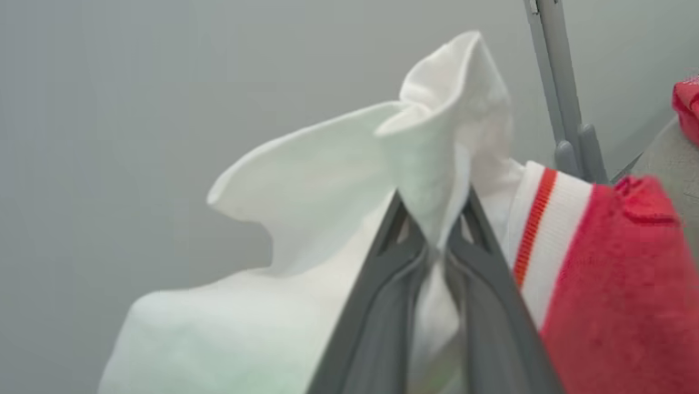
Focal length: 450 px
Judge whether the point at (279, 15) lies more than 30cm away from the camera. True or false?
true
Which is farther from the spot the photo was taken from, the point at (284, 83) or the point at (525, 26)?
the point at (525, 26)
What is the distance between the camera and the point at (137, 244)?
46.2cm
please estimate depth for the point at (181, 7)
41.7cm
The point at (36, 129) and the point at (577, 9): which one is nearer to the camera?
the point at (36, 129)
In the actual world, the point at (279, 15) is how far from the point at (36, 129)?
23.5cm
